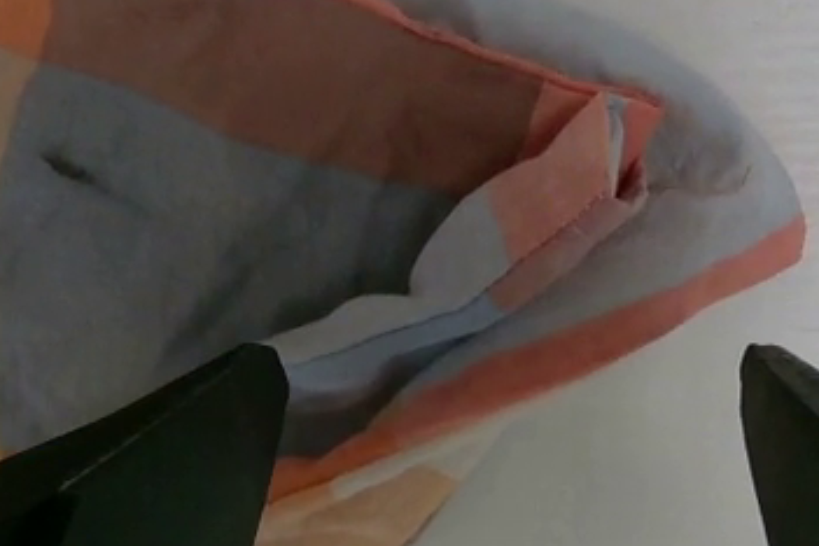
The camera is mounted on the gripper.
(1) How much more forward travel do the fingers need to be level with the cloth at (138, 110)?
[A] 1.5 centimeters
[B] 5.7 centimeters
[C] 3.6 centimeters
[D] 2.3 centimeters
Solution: [B]
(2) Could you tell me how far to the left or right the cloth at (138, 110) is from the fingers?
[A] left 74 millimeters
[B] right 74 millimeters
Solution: [A]
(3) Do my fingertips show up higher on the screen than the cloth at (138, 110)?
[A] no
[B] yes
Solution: [A]
